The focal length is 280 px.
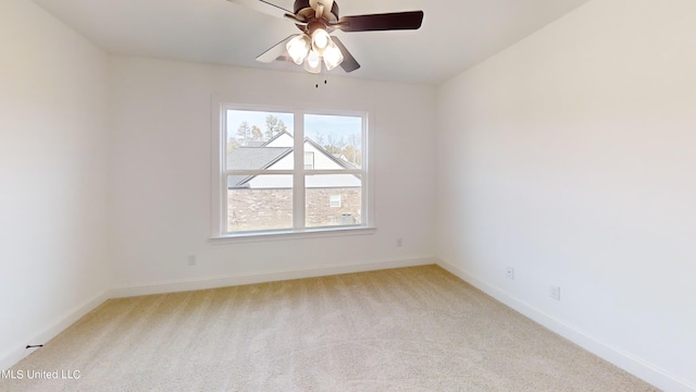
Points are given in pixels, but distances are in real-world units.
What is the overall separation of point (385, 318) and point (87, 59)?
3.63 metres

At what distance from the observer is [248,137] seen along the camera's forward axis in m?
3.34

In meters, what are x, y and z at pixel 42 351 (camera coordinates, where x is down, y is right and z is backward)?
(1.13, -2.23, -2.02)

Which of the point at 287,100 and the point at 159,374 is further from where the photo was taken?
the point at 287,100

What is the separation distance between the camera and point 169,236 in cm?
305

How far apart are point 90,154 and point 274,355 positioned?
8.39 ft

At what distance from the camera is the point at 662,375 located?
1.68 meters

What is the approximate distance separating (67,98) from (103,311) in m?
1.94

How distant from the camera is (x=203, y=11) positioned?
2.13 meters

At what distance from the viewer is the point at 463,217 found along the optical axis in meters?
3.47

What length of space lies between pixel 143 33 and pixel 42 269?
82.5 inches

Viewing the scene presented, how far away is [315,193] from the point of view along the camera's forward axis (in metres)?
3.62

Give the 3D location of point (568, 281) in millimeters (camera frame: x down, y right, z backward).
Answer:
(690, 1779, -2234)

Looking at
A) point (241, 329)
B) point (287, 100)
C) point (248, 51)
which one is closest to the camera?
point (241, 329)

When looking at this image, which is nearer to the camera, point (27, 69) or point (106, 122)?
point (27, 69)

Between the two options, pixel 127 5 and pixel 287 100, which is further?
pixel 287 100

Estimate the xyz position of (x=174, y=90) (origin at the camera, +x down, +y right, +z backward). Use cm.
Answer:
(-114, -188, -299)

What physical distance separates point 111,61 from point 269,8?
240 cm

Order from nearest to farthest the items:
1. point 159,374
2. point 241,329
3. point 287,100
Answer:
point 159,374, point 241,329, point 287,100

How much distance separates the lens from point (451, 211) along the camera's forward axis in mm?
3686

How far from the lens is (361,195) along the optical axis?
150 inches

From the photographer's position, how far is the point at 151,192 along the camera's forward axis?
2.98 meters

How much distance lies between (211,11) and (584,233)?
3328 mm
